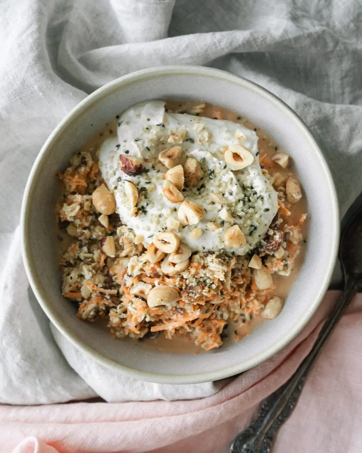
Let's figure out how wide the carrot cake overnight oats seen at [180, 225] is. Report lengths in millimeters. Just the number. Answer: 123
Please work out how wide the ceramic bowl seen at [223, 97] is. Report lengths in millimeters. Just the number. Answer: 157
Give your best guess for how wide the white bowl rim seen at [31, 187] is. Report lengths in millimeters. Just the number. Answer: 153
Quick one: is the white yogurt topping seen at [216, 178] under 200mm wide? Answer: Yep
